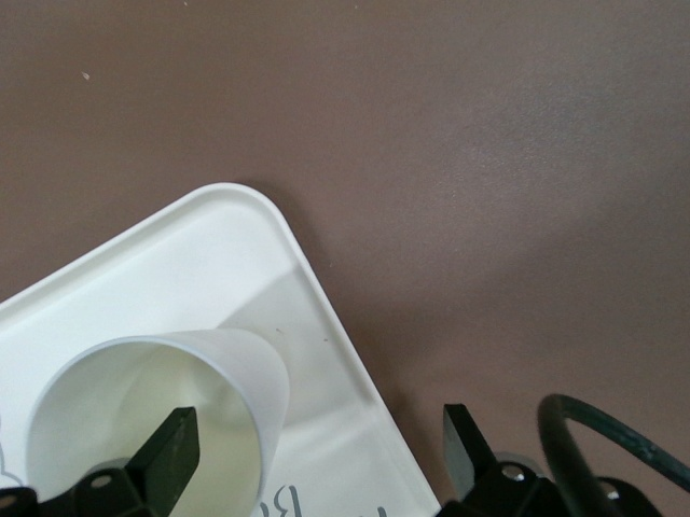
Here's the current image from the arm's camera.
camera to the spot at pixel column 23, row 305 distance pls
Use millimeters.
about 212 millimeters
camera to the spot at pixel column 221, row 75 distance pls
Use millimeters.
about 212 millimeters
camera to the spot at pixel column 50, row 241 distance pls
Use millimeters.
about 219 millimeters
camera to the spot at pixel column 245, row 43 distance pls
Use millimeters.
about 212 millimeters
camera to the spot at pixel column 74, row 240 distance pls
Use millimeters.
about 218 millimeters
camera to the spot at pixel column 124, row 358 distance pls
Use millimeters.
about 168 millimeters
